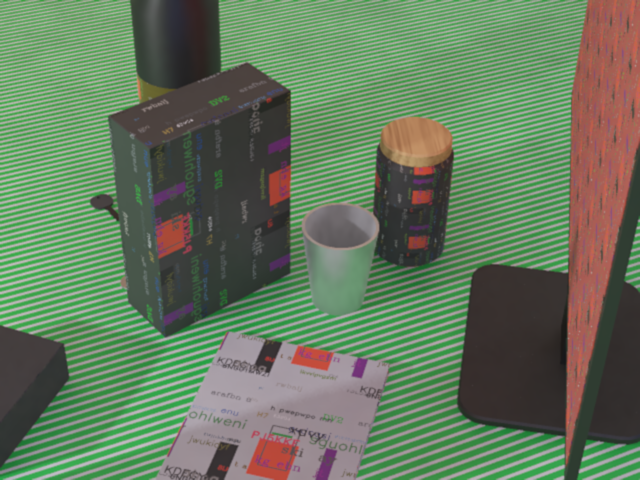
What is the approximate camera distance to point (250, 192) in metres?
1.096

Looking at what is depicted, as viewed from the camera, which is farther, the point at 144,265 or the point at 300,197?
the point at 300,197

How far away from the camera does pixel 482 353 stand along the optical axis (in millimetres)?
1098

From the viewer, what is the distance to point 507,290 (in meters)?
1.170

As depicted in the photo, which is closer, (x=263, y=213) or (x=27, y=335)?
(x=27, y=335)

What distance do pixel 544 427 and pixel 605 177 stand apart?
301 mm

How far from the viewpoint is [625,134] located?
2.383ft

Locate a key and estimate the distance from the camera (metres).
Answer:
(104, 204), 1.281 metres

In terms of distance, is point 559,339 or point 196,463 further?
point 559,339

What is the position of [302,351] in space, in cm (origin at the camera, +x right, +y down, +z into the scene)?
(-1.6, 10.4, 109.5)

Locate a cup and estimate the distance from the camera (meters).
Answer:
(339,266), 1.101 meters

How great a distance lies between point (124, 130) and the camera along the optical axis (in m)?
1.009

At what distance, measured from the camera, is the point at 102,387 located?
106.8 centimetres

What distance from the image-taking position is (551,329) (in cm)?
112.6

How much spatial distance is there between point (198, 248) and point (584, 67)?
40.3 centimetres

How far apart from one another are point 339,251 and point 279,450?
197 millimetres

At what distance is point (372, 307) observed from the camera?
3.809 feet

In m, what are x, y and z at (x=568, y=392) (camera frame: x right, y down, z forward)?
(0.186, 0.114, 0.878)

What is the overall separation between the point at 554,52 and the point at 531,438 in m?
0.700
